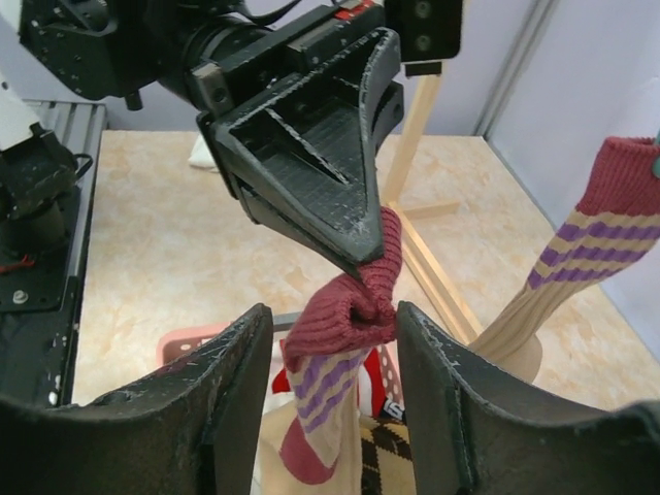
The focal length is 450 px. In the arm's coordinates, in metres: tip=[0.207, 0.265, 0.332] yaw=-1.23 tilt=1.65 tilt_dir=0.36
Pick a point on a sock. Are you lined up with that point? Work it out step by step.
Sock: at (621, 217)
Where the gripper would land if it went straight down: (334, 311)
Gap right in the picture: about 0.161 m
Gap up in the picture: about 0.096 m
Picture right, in the arm's axes = (cos(yaw), sin(yaw)) = (cos(-1.23), sin(-1.23)) = (0.334, -0.942)
Picture up, in the arm's axes = (-sin(yaw), cos(yaw)) = (0.942, 0.334)
Move = gap right * picture right + gap up * picture up = 0.161 * (0.334, -0.942) + 0.096 * (0.942, 0.334) = (0.144, -0.120) m
Target = tip + move = (0.207, 0.265) + (0.144, -0.120) = (0.351, 0.145) m
Length of the move = sqrt(0.144^2 + (-0.120)^2) = 0.187 m
Lined up (within 0.02 m)? 0.187 >= 0.02, so no
